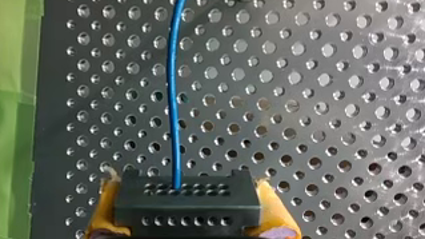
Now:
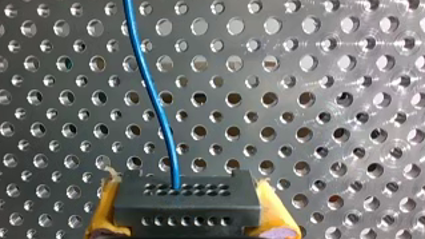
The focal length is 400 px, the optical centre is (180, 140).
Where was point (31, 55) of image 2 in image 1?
[156, 116]
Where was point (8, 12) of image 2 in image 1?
[142, 83]
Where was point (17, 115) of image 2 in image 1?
[139, 160]
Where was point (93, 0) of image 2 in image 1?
[210, 79]
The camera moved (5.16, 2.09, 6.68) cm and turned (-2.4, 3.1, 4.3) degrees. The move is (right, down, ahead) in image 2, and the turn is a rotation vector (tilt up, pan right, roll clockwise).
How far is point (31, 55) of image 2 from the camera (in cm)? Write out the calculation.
Same point in image 1: (156, 116)
Lens distortion: small
Corrected for the turn = (156, 116) rotated by (2.4, -3.1, -4.3) degrees = (132, 102)
Disparity in x = 132 - 31 = 101 px
Pixels from centre = 132 - 180 = -48 px
Depth = (focal length * move right - pixels from centre * move ahead) / disparity = (400 * 5.16 - (-48) * 6.68) / 101 = (2064 - (-320.64)) / 101 = 2384.64 / 101 = 23.6 cm
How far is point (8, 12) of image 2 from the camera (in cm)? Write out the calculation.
Same point in image 1: (142, 83)
Lens distortion: small
Corrected for the turn = (142, 83) rotated by (2.4, -3.1, -4.3) degrees = (115, 69)
Disparity in x = 115 - 8 = 107 px
Pixels from centre = 115 - 180 = -65 px
Depth = (focal length * move right - pixels from centre * move ahead) / disparity = (400 * 5.16 - (-65) * 6.68) / 107 = (2064 - (-434.2)) / 107 = 2498.2 / 107 = 23.3 cm
